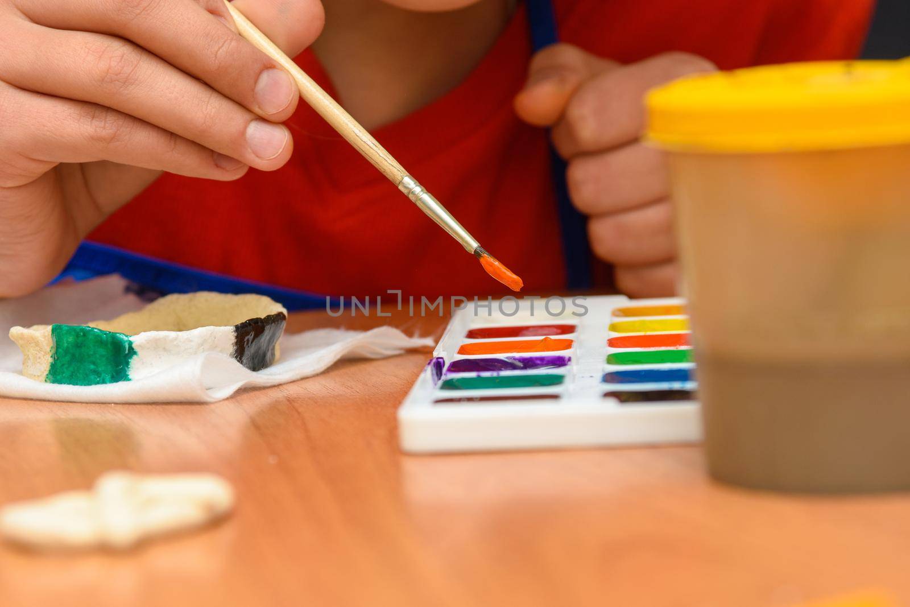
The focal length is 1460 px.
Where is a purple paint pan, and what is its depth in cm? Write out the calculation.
Position in the image: (507, 364)
Edges: (446, 370), (571, 359)
Apparent span = sqrt((571 - 446)^2 + (370 - 359)^2) = 125 px
Actual span ≈ 3.9 cm
Depth = focal length * actual span / apparent span = 1460 * 3.9 / 125 = 45.6 cm
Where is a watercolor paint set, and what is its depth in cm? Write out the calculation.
Position in the image: (556, 378)
Edges: (406, 397), (693, 361)
Apparent span = sqrt((693 - 406)^2 + (397 - 361)^2) = 289 px
Actual span ≈ 8.5 cm
Depth = focal length * actual span / apparent span = 1460 * 8.5 / 289 = 42.9 cm
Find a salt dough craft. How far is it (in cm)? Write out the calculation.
Position in the image: (154, 338)
Edges: (23, 359), (285, 318)
Apparent span = sqrt((285 - 23)^2 + (359 - 318)^2) = 265 px
Actual span ≈ 8.5 cm
Depth = focal length * actual span / apparent span = 1460 * 8.5 / 265 = 46.8 cm
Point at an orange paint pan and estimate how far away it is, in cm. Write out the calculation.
Position in the image: (515, 346)
Edges: (458, 349), (571, 343)
Apparent span = sqrt((571 - 458)^2 + (349 - 343)^2) = 113 px
Actual span ≈ 3.7 cm
Depth = focal length * actual span / apparent span = 1460 * 3.7 / 113 = 47.8 cm
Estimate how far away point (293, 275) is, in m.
0.701
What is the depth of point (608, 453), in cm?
39.0
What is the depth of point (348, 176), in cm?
67.2
